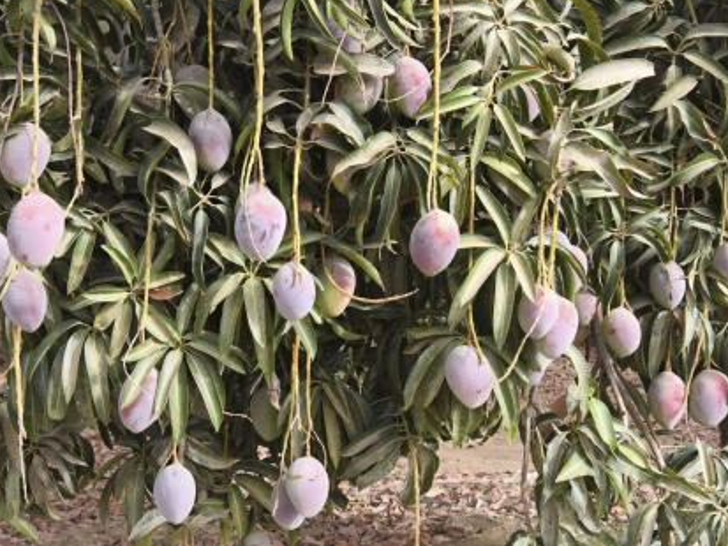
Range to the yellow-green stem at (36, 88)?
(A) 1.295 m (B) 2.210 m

(B) 2.210 m

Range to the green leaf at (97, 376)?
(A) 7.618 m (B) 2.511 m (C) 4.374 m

(B) 2.511 m

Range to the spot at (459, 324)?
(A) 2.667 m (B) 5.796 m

(A) 2.667 m

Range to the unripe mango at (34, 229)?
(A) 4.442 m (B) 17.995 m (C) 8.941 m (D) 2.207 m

(D) 2.207 m

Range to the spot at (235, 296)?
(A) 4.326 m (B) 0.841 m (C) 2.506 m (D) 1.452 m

(C) 2.506 m

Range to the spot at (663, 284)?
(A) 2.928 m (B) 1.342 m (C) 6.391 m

(A) 2.928 m

